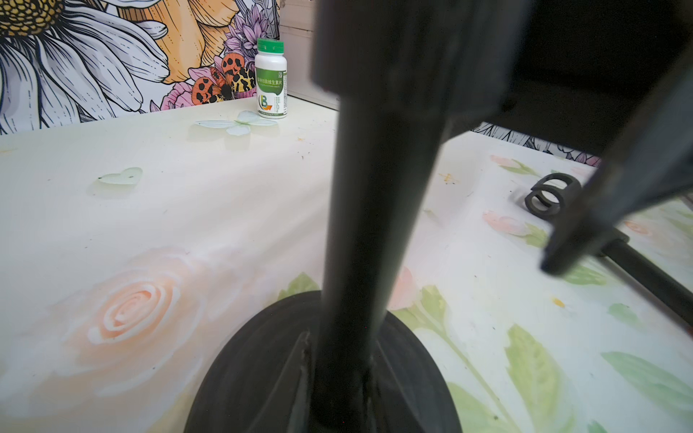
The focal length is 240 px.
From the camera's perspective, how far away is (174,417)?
104 millimetres

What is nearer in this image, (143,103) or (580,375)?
(580,375)

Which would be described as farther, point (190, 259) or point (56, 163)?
point (56, 163)

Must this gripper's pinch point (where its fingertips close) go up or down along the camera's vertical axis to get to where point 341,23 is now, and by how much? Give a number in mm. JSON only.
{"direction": "up", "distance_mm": 73}

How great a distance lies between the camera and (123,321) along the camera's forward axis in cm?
13.3

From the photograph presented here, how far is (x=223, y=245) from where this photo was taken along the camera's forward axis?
18.4cm

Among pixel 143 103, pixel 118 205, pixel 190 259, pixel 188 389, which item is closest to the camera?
pixel 188 389

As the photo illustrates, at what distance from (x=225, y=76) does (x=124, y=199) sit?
0.377 meters

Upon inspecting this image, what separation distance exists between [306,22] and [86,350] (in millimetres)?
531

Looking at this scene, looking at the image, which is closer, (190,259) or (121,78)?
(190,259)

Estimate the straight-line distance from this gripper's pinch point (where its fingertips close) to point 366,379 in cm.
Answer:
2.1

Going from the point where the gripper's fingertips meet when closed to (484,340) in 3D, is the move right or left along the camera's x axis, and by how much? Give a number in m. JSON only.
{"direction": "right", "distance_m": 0.088}

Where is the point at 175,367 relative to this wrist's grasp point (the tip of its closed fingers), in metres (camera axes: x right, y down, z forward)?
(-0.080, 0.022, 0.023)

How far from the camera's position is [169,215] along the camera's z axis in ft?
0.670

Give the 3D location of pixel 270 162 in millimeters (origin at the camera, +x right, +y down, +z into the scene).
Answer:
(-84, -54, 297)

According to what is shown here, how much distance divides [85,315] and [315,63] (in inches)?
7.19

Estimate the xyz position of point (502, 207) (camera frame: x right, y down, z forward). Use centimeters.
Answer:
(18.4, -0.2, 27.3)

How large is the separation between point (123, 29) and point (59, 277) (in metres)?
0.372

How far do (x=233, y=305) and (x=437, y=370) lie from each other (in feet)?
0.389

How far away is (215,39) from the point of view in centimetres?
45.3

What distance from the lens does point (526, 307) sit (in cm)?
16.9

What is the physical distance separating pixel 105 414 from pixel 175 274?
0.071 meters

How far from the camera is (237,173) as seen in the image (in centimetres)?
26.8

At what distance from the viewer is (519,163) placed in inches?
15.43

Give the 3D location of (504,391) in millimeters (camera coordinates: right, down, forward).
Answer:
(86, 88, 126)

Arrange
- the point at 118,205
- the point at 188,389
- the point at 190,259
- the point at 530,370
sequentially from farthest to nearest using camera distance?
the point at 118,205 > the point at 190,259 > the point at 530,370 > the point at 188,389

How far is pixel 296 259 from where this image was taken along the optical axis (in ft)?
0.593
